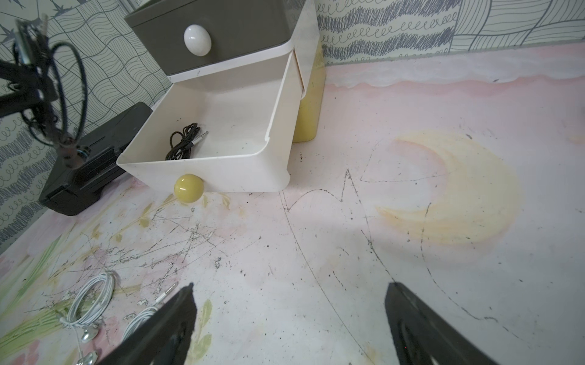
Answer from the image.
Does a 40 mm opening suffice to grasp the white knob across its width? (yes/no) Yes.
